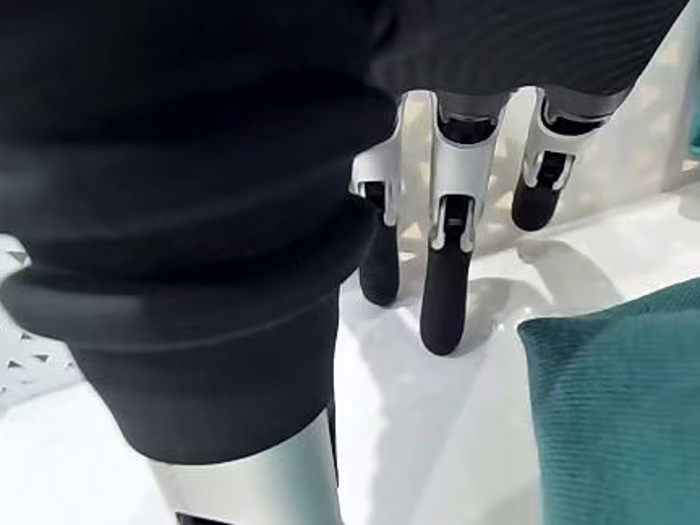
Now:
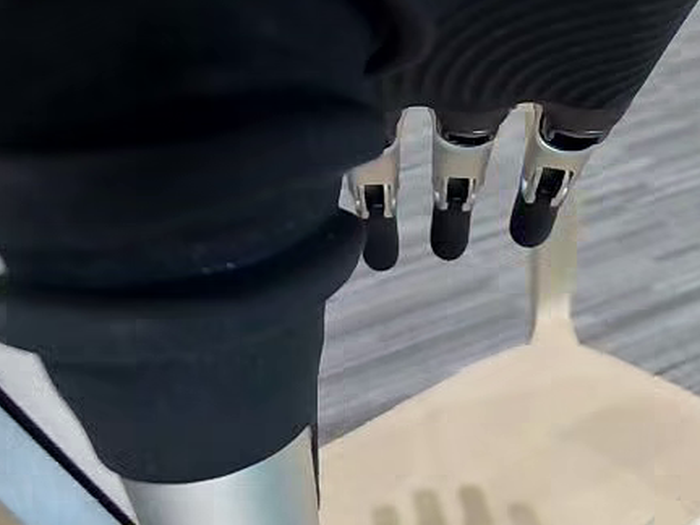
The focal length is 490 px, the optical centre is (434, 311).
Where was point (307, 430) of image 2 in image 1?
on the gripper
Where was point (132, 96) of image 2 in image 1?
on the gripper
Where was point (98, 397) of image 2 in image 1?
on the gripper
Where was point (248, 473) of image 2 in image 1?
on the gripper
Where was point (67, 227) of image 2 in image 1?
on the gripper
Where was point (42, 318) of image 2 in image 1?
on the gripper
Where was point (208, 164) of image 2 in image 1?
on the gripper
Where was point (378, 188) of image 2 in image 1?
on the gripper
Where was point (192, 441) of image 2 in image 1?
on the gripper
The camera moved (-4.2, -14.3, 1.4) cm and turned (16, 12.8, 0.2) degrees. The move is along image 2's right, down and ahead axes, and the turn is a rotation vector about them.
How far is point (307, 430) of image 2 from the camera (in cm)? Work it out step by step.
Match in image 1: it moves with the camera, so can't triangulate
Estimated depth ≈ 7.1 cm
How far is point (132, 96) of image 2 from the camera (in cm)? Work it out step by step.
Match in image 1: it moves with the camera, so can't triangulate
Estimated depth ≈ 4.1 cm
